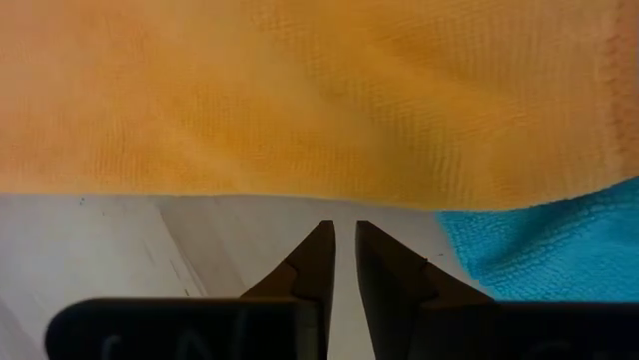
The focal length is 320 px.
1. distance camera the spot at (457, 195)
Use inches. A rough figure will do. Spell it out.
four inches
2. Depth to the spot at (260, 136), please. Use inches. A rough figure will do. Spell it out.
five inches
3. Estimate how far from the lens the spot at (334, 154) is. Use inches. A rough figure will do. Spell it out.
four inches
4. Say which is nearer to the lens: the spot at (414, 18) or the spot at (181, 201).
the spot at (414, 18)
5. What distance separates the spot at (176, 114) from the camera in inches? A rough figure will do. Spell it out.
five inches
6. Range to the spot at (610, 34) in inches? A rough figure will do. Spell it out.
four inches
